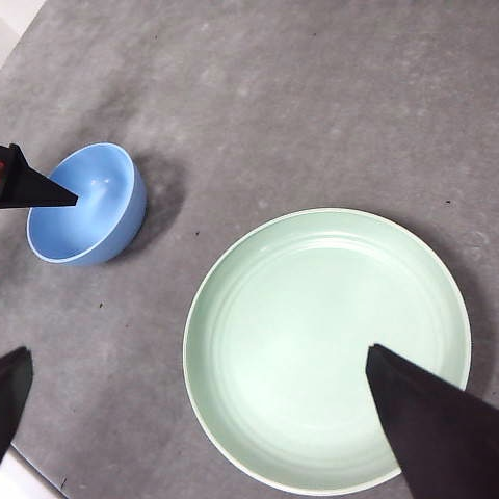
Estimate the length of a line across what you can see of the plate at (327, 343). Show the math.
Actual span ≈ 19.8 cm
Edge pixels: (233, 464), (411, 233)
Apparent span = sqrt((411 - 233)^2 + (464 - 233)^2) = 292 px
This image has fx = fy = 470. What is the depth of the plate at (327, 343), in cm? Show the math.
Distance = focal length * actual span / apparent span = 470 * 19.8 / 292 = 31.9 cm
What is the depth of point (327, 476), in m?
0.29
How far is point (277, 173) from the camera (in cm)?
43.3
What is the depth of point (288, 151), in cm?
43.7
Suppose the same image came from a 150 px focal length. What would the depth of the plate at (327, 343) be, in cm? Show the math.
Distance = focal length * actual span / apparent span = 150 * 19.8 / 292 = 10.2 cm
